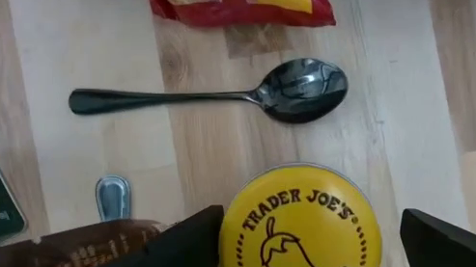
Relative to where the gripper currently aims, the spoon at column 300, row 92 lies zero centimetres left and three centimetres up.
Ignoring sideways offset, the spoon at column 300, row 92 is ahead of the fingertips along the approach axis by nine centimetres.
